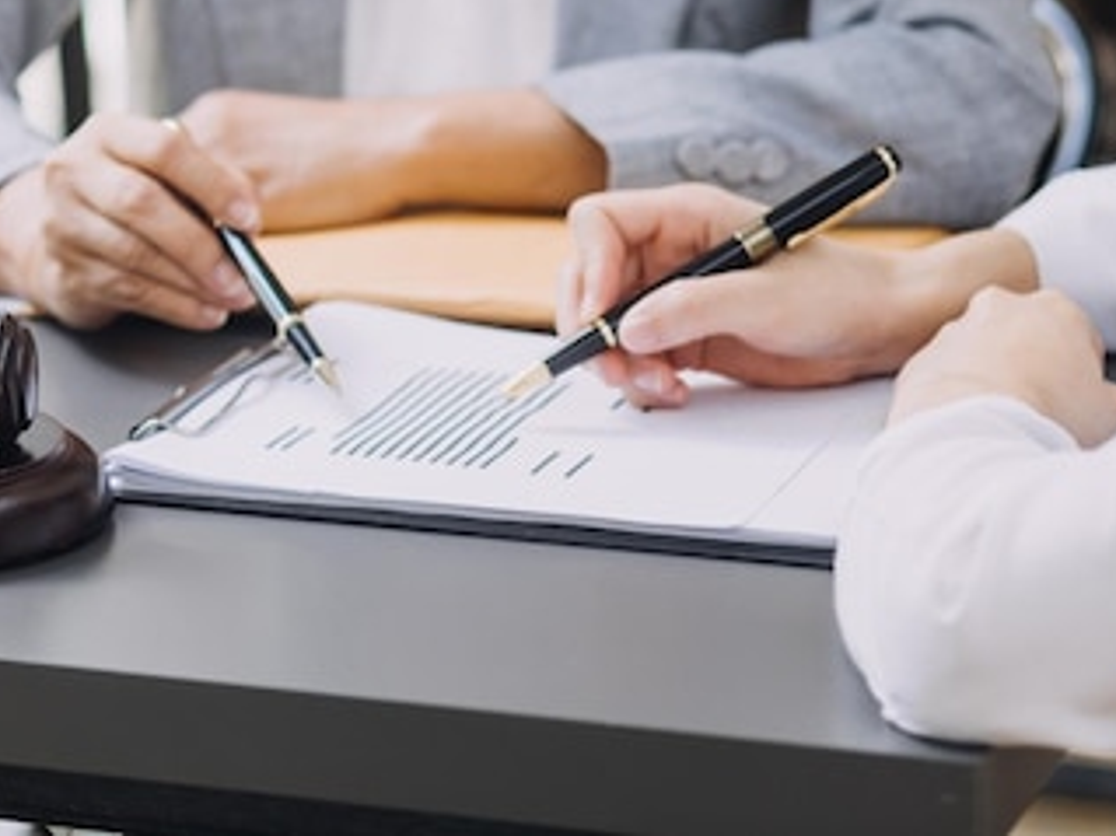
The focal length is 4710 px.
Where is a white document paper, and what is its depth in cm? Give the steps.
Pixel: (498, 442)
Edge pixels: (113, 449), (855, 463)
Size in pixels = √((855 − 113)² + (463 − 449)²) = 742 px
True size ≈ 21.1 cm
Depth = focal length × true size / size in pixels = 4710 × 21.1 / 742 = 133.9 cm
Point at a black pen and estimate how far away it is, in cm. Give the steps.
Pixel: (736, 253)
Edge pixels: (505, 390), (897, 159)
Size in pixels = √((897 − 505)² + (390 − 159)²) = 455 px
True size ≈ 13.4 cm
Depth = focal length × true size / size in pixels = 4710 × 13.4 / 455 = 138.7 cm
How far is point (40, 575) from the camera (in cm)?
125.9
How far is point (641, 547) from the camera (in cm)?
126.9
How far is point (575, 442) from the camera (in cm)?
134.2
